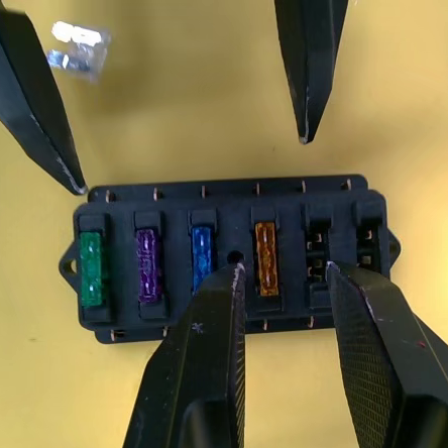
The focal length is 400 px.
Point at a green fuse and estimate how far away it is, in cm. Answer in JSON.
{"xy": [93, 271], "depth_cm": 11.5}
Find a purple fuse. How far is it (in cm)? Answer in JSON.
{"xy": [146, 236], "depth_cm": 11.6}
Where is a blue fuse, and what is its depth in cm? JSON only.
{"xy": [201, 234], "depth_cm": 11.7}
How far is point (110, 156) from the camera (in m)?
0.137
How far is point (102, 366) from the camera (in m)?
0.137
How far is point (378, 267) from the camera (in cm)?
12.1
